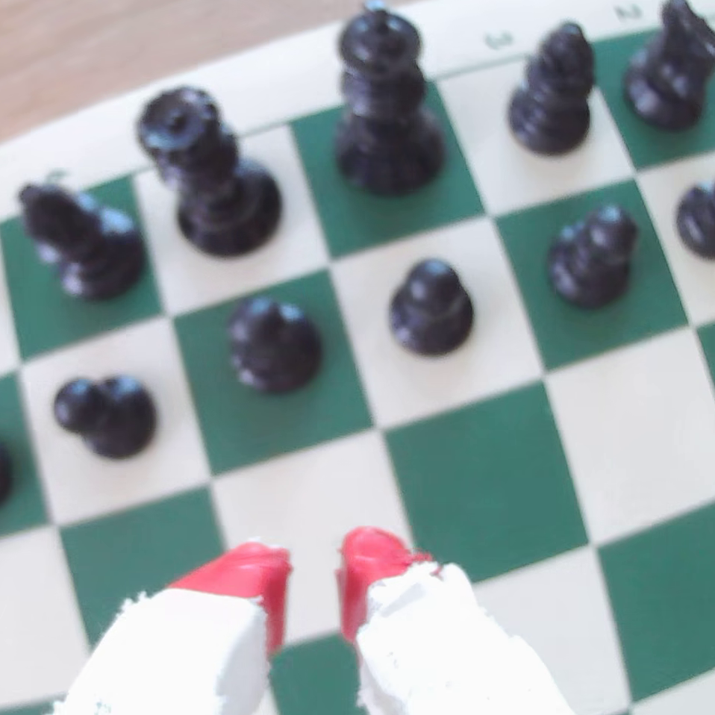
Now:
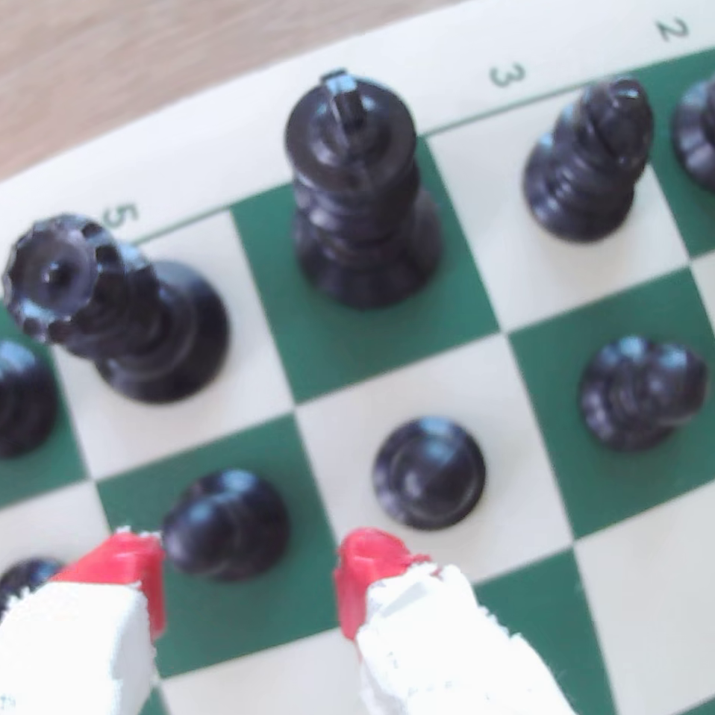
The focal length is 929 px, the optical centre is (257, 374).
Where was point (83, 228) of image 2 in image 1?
[197, 93]
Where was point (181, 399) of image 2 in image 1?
[243, 255]
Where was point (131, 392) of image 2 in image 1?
[205, 248]
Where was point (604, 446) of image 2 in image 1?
[568, 303]
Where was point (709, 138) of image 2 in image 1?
[650, 85]
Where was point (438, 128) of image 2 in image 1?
[444, 74]
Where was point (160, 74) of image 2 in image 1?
[238, 29]
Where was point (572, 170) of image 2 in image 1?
[540, 95]
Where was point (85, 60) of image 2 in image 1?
[180, 17]
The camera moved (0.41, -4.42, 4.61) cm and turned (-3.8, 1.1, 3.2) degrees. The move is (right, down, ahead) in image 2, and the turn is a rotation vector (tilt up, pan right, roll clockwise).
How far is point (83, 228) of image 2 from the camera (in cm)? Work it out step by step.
Match in image 1: (197, 93)
Lens distortion: too large to triangulate
Estimated depth ~ 11.2 cm
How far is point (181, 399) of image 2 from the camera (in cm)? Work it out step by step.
Match in image 1: (243, 255)
Lens distortion: small
With the camera's turn undone = (243, 255) rotated by (3.8, -1.1, -3.2) degrees = (216, 193)
Parallax in y = 193 - 399 = -206 px
Pixels from centre = 193 - 374 = -181 px
Depth = (focal length * move down - pixels from centre * move ahead) / parallax = (929 * (-4.42) - (-181) * 4.61) / (-206) = (-4106.18 - (-834.41)) / (-206) = -3271.77 / (-206) = 15.9 cm
